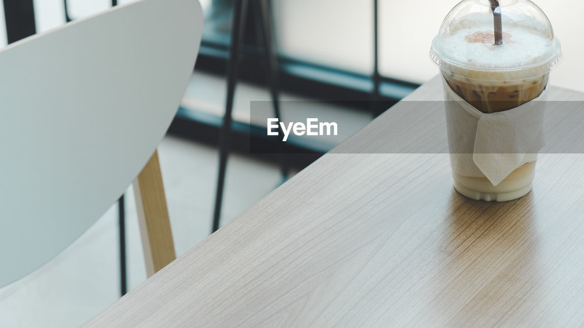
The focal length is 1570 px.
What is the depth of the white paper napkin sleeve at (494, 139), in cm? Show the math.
Edges: (453, 171), (545, 90)
True size ≈ 9.4 cm
Apparent size = sqrt((545 - 453)^2 + (171 - 90)^2) = 123 px
Distance from the camera = focal length * true size / apparent size = 1570 * 9.4 / 123 = 120.0 cm
